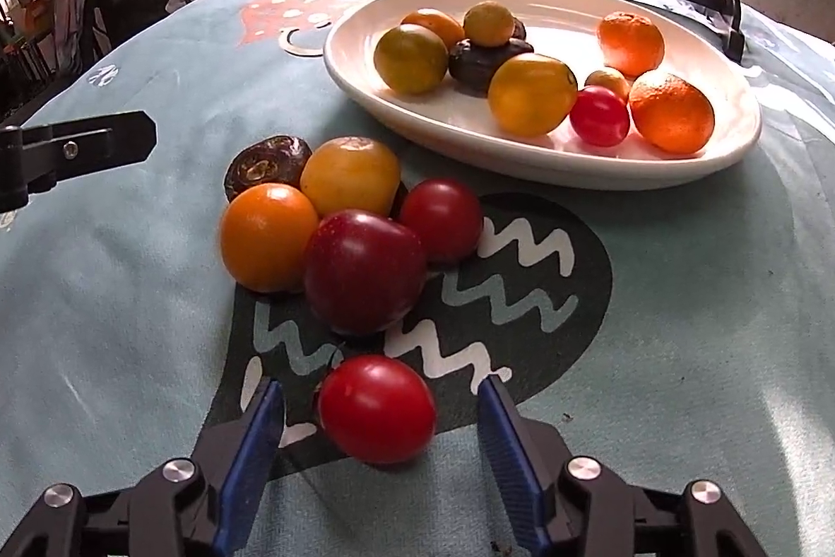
If the robot picked up the plate at (641, 166), it would carry it to the red tomato at (374, 406) by moving it to the left in the frame.
The side of the image the dark wrinkled fruit at (276, 160) must move toward to reach the plate at (641, 166) is the right.
toward the red tomato at (374, 406), the camera-relative depth direction for the dark wrinkled fruit at (276, 160): closer
